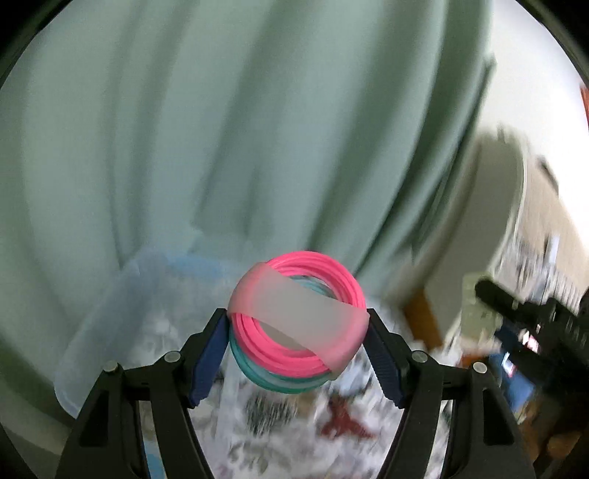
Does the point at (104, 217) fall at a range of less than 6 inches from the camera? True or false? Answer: False.
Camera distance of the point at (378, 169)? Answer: Approximately 14.8 inches.
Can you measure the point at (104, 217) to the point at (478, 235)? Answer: Approximately 29.8 inches.
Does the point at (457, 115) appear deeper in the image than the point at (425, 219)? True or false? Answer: False.
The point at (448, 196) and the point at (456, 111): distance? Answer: Approximately 7.1 inches.
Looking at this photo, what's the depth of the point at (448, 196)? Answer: Approximately 14.6 inches.
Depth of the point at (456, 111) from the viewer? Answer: Approximately 11.3 inches.
